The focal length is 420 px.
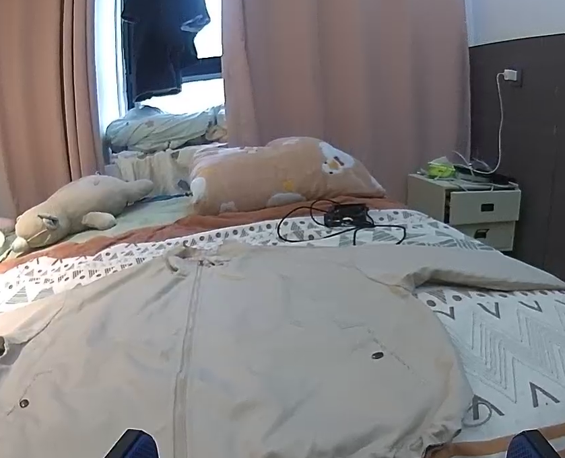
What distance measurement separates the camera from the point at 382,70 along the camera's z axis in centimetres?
190.5

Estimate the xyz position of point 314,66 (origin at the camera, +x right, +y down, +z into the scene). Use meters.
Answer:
(0.122, -0.737, 1.810)

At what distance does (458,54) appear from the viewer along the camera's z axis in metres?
1.981

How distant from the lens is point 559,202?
1.550 metres

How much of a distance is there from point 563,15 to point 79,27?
2.080 m

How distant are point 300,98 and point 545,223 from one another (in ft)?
4.020

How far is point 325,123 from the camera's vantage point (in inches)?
75.15

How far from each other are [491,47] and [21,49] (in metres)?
2.265

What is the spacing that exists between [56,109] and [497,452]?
1984mm

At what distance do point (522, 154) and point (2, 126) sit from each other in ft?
7.891

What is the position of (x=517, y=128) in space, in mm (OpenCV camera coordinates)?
(1096, -533, 1789)

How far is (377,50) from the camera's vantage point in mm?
1887

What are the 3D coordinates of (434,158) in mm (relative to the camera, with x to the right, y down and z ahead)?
(745, -376, 2023)

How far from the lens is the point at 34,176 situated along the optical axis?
66.70 inches

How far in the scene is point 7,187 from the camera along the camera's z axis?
164.9cm

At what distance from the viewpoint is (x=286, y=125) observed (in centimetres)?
187.9

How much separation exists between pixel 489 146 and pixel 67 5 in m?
2.129

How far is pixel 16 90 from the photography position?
1599mm
